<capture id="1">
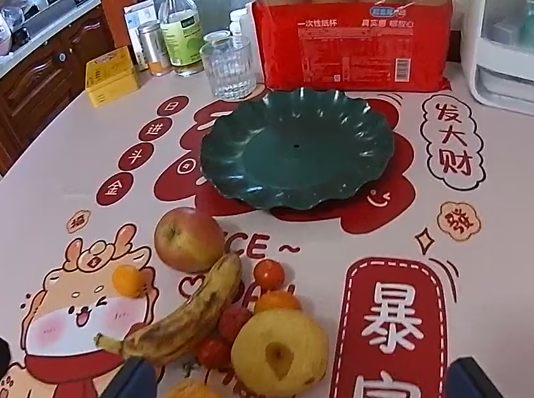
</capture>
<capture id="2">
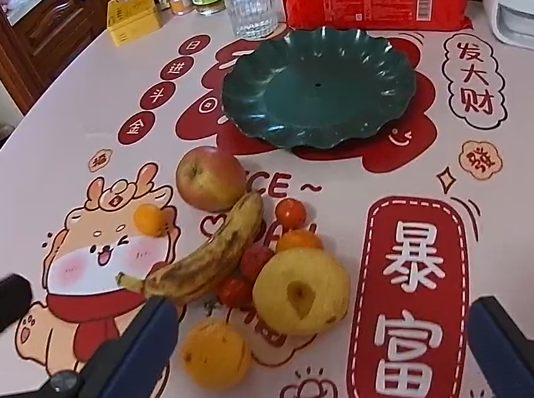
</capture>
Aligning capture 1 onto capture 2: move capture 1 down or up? up
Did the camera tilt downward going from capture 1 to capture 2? yes
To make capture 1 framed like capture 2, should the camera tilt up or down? down
